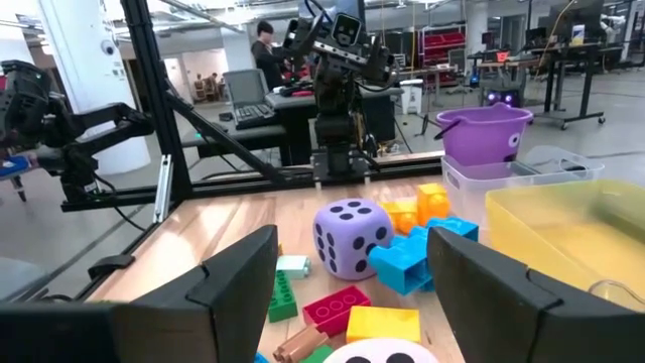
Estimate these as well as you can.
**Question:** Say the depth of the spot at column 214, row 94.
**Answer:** approx. 182.4 inches

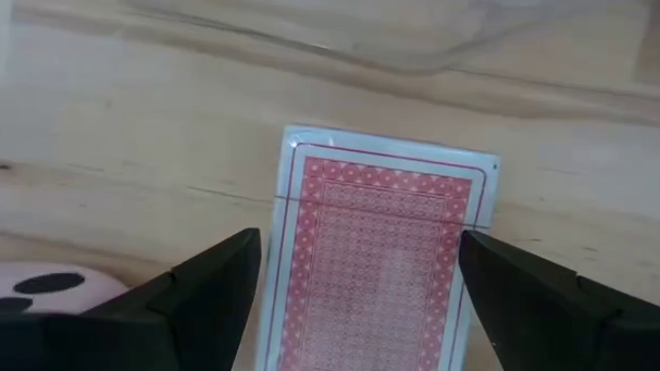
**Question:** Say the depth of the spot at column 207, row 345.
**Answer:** approx. 2.8 inches

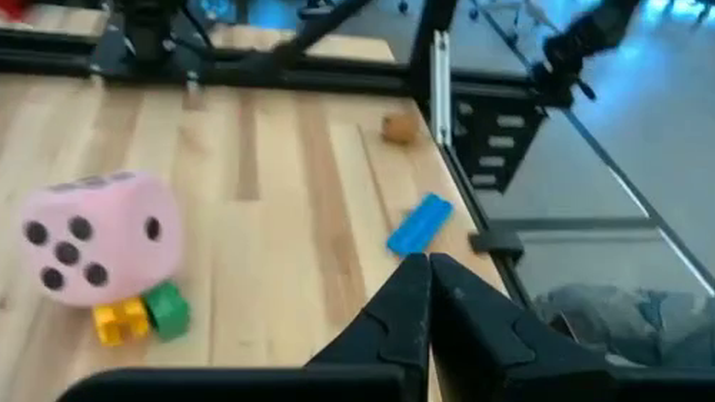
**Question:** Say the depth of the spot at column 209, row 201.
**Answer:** approx. 18.7 inches

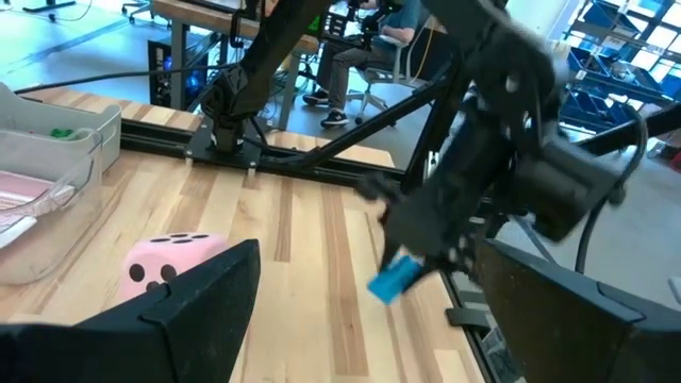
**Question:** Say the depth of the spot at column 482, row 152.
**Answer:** approx. 12.2 inches

